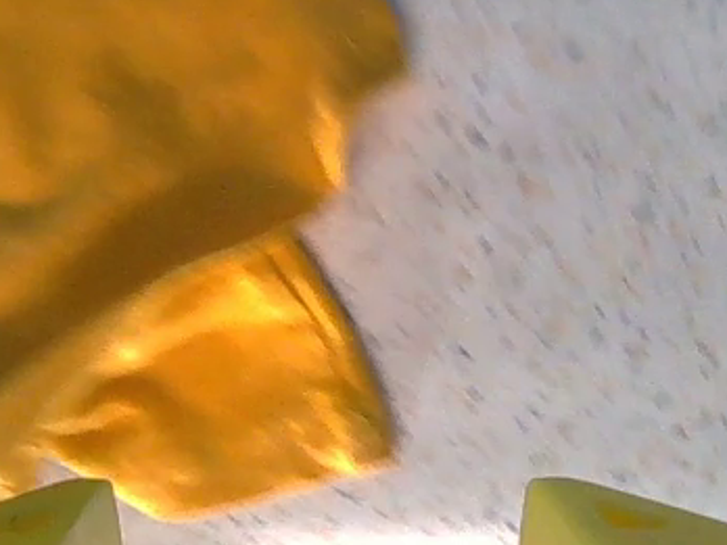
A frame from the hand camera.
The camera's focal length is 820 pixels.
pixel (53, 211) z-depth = 0.191m
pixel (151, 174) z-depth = 0.193m
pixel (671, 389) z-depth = 0.191m
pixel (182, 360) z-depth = 0.217m
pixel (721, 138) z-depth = 0.176m
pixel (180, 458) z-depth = 0.222m
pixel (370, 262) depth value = 0.202m
